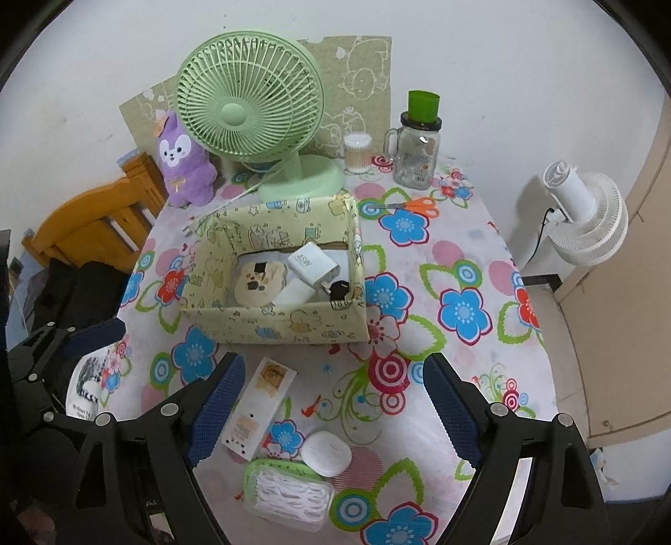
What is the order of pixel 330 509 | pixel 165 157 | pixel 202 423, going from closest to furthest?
pixel 202 423, pixel 330 509, pixel 165 157

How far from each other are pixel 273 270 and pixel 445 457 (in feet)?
1.07

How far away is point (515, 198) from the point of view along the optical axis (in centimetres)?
62.1

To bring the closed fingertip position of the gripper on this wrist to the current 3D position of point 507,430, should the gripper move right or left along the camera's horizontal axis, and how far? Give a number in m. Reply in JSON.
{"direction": "right", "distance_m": 0.053}

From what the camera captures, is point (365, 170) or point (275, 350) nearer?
point (275, 350)

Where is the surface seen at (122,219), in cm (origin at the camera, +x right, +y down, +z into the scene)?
(-63.2, -20.4, 56.3)

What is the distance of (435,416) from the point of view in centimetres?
25.2

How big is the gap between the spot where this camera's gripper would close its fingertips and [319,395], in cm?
17.6

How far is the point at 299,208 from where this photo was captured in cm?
31.6

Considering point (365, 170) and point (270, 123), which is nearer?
point (270, 123)

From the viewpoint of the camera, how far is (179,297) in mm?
373

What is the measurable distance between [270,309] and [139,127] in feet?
1.90

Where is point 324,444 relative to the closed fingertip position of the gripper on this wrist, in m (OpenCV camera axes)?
(-0.010, 0.128, 0.105)

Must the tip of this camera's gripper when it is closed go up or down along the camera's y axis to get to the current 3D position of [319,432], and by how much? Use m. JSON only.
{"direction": "down", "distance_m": 0.121}

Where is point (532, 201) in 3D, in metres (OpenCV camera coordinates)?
(0.646, -0.278, 0.622)

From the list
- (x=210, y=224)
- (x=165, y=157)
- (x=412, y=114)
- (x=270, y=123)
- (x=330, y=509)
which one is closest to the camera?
(x=330, y=509)

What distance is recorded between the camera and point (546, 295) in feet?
3.52

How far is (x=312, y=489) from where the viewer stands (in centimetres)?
20.2

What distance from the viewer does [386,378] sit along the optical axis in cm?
28.3

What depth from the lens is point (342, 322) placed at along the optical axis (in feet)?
0.81

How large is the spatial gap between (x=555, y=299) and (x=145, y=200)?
184.1 centimetres

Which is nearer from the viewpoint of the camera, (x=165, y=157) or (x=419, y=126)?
(x=419, y=126)

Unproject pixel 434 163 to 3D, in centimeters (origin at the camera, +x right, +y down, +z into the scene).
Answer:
(17.9, -22.0, 39.8)

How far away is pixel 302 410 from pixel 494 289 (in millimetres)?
311

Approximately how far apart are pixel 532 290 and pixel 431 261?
119.7cm

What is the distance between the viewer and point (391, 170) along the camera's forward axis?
1.621 ft

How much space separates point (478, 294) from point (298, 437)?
0.30m
